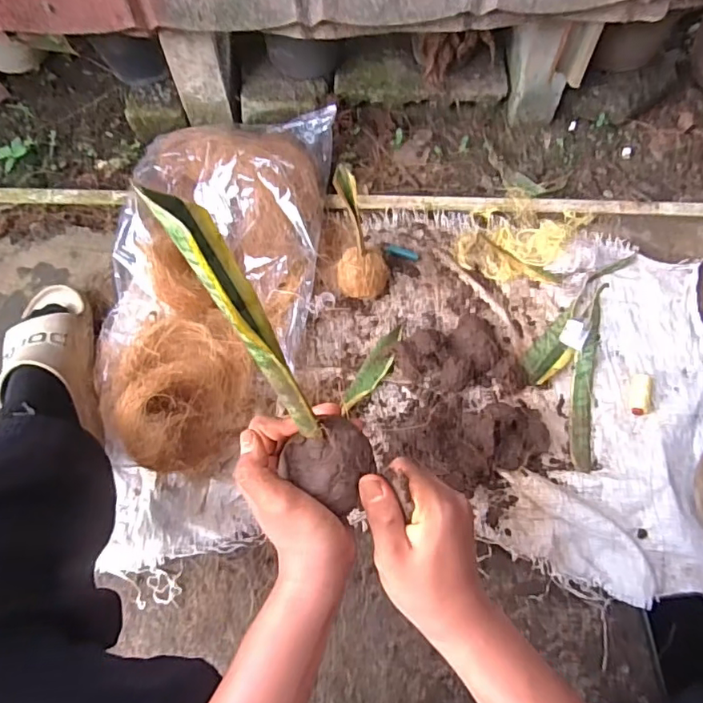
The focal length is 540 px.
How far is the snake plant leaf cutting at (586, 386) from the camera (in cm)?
77.2
